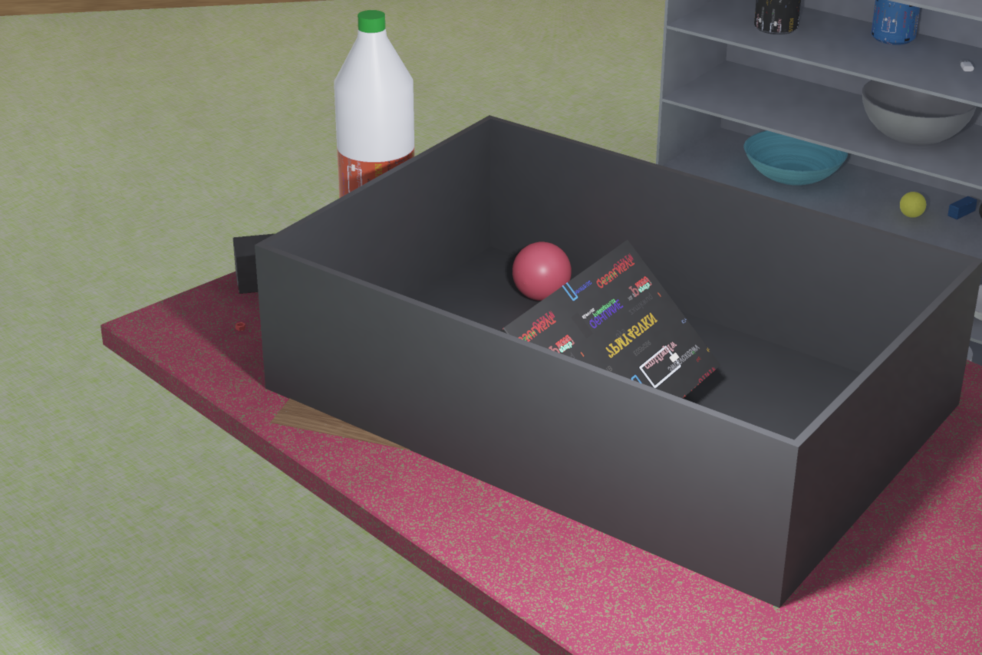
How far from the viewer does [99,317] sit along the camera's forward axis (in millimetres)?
3091

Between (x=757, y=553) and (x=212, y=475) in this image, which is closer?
(x=757, y=553)

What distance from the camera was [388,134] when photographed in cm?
187.5

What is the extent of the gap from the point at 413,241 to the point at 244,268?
0.650 feet

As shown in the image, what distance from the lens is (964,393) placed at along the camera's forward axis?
69.72 inches

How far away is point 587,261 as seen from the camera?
196.1 centimetres

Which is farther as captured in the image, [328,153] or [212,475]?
[328,153]

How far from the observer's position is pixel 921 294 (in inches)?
67.51

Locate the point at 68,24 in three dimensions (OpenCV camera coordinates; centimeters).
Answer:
(-109.3, -78.3, 438.1)

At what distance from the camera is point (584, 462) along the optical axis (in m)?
1.54

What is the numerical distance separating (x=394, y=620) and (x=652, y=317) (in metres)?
0.85

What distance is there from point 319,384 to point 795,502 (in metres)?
0.53

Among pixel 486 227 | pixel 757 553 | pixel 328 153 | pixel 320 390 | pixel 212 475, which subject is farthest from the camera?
pixel 328 153

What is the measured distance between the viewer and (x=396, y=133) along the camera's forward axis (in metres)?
1.88

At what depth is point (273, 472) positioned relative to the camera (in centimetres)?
267.8

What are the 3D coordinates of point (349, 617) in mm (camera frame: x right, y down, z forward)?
(-199, 407, 2378)

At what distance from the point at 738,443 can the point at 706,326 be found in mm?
471
